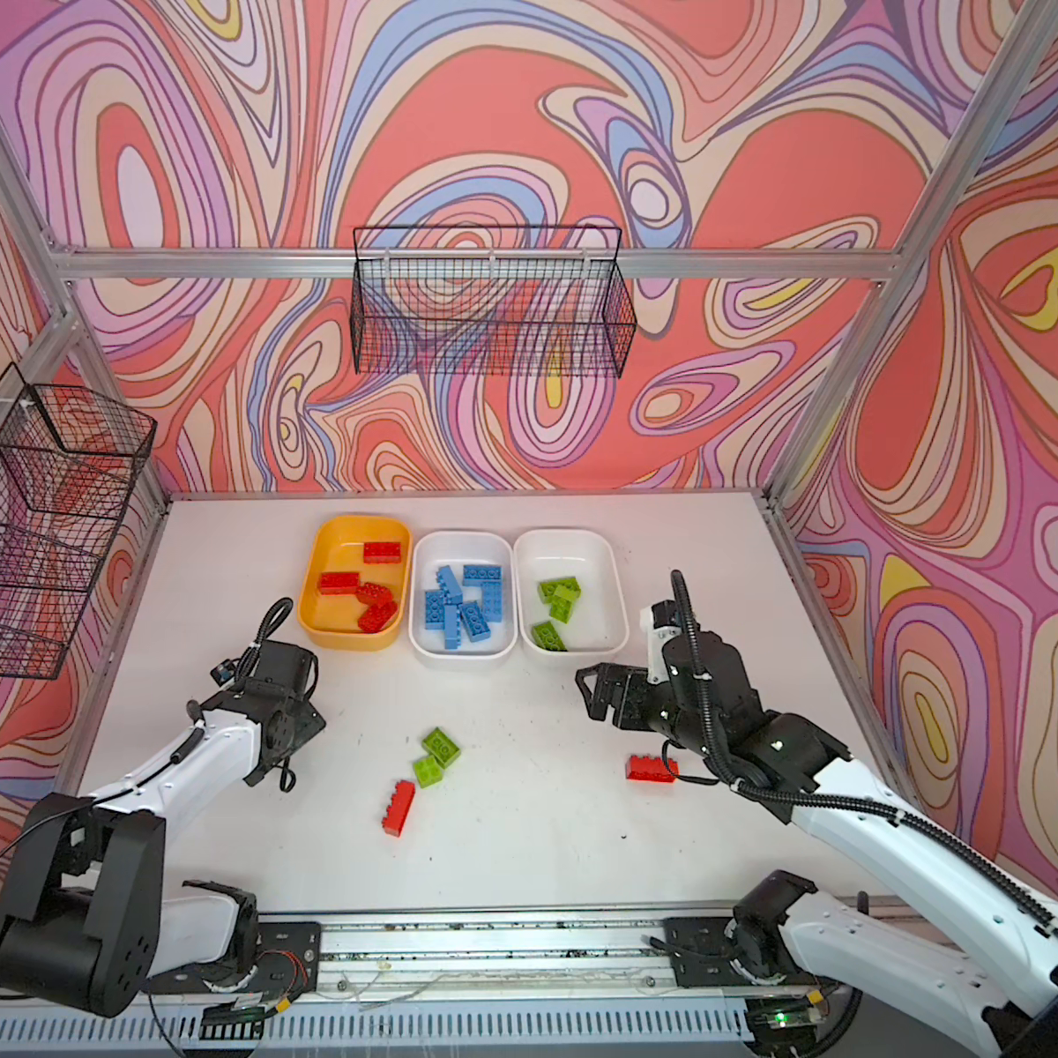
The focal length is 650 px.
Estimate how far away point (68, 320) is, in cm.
95.2
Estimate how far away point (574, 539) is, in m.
1.09
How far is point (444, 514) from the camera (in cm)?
126.7
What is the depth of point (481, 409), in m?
1.16
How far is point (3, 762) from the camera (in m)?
0.83
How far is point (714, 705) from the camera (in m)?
0.60
